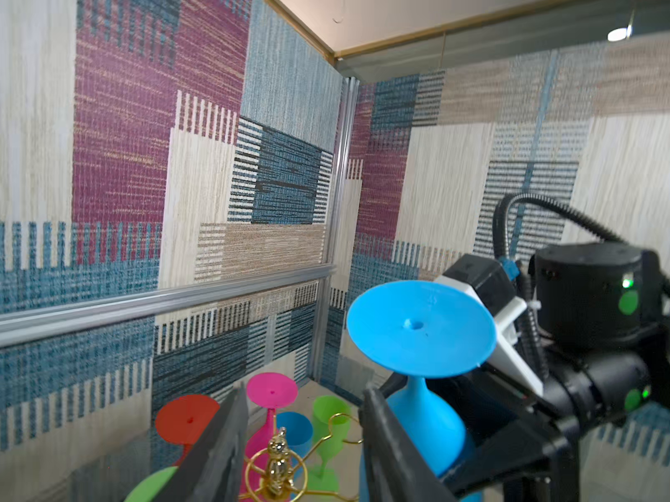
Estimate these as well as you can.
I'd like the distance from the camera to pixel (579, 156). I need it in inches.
25.1
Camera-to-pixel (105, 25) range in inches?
13.7
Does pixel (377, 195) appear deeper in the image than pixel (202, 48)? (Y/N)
Y
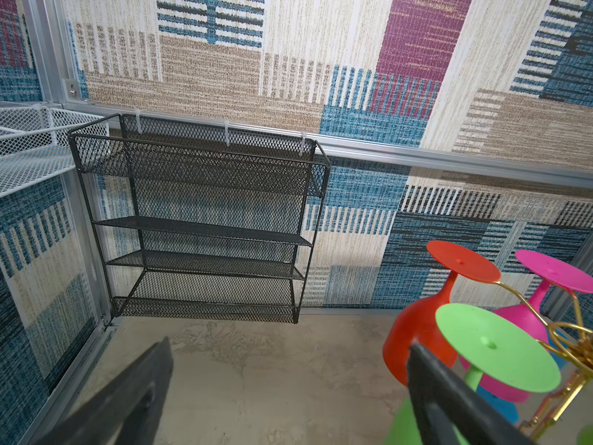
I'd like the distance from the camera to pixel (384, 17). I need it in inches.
15.8
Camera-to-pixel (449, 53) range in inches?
17.3
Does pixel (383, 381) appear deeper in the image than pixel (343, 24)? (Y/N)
Y
